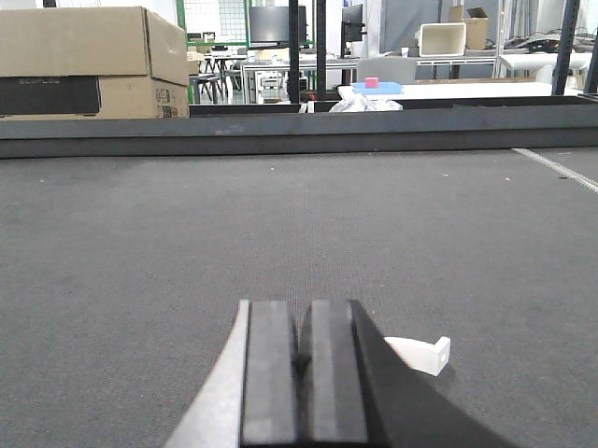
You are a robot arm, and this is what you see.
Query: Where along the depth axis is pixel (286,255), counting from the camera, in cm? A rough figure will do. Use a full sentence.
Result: Looking through the camera, pixel (286,255) is about 54 centimeters away.
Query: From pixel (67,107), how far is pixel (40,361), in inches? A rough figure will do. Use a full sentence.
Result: Between pixel (67,107) and pixel (40,361), the distance is 30 inches.
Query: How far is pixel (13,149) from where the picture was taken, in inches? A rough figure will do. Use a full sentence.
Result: The depth of pixel (13,149) is 40 inches.
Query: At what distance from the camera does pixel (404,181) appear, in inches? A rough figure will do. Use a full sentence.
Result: The range from the camera to pixel (404,181) is 31 inches.
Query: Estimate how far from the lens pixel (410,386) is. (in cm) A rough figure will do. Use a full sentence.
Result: From the lens, pixel (410,386) is about 8 centimeters away.
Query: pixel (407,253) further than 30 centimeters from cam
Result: Yes.
